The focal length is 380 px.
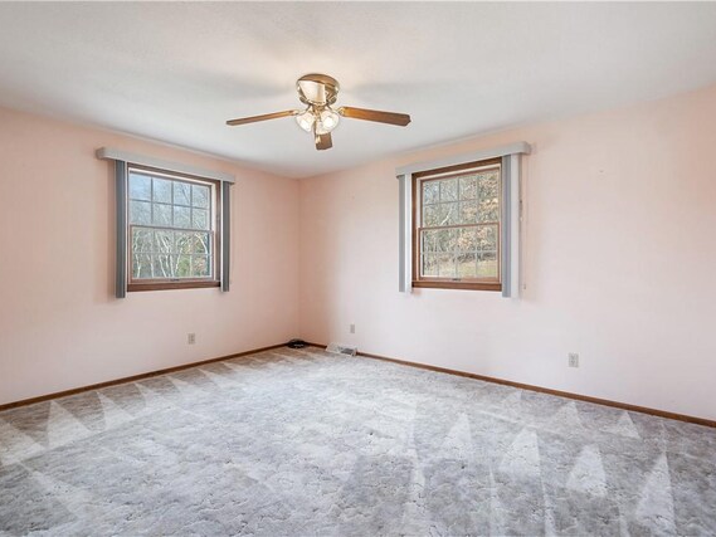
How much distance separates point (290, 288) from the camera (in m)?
5.51

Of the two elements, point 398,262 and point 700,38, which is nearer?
point 700,38

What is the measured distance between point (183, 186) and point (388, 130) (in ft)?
7.79

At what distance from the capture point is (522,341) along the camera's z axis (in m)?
3.60

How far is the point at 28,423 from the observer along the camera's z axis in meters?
2.77

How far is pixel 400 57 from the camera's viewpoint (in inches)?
92.4

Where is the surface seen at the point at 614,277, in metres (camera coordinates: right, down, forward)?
(2.08, 0.07, 3.13)

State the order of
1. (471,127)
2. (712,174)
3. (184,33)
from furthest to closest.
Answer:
(471,127)
(712,174)
(184,33)

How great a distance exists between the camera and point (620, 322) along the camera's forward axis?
3.10 metres

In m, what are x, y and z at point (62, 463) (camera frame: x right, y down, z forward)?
(-1.72, 1.13, 2.22)

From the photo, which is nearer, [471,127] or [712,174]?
[712,174]

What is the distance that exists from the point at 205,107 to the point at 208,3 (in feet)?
4.23

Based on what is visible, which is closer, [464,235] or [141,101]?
[141,101]

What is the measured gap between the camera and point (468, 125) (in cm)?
350

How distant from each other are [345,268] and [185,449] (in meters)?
3.04

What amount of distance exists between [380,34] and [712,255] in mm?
2756

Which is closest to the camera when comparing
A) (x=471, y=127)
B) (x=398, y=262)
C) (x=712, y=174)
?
(x=712, y=174)

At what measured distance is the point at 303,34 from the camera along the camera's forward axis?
2120mm

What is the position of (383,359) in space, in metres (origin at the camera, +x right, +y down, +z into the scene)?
(0.30, 1.09, 4.64)

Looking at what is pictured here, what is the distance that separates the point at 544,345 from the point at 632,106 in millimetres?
2074

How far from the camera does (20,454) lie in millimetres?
2320

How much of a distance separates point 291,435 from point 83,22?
2.70 meters

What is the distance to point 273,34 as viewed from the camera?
2.12 m
